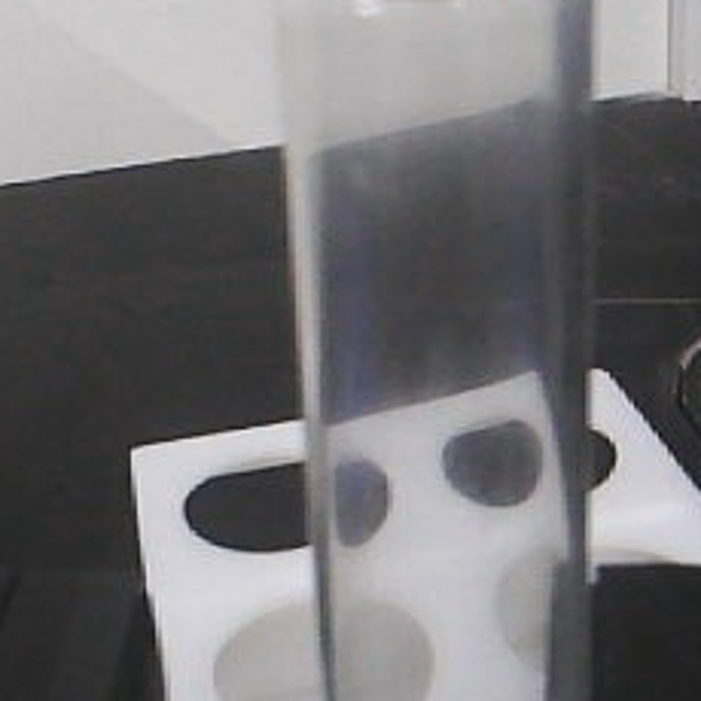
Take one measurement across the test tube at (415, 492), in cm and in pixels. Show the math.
Actual size: about 1.8 cm
Endpoints: (309, 492), (583, 492)
Size in pixels = 583 - 309 = 274 px
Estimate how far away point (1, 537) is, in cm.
35.4
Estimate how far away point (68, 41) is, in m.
0.539
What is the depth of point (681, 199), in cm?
48.9
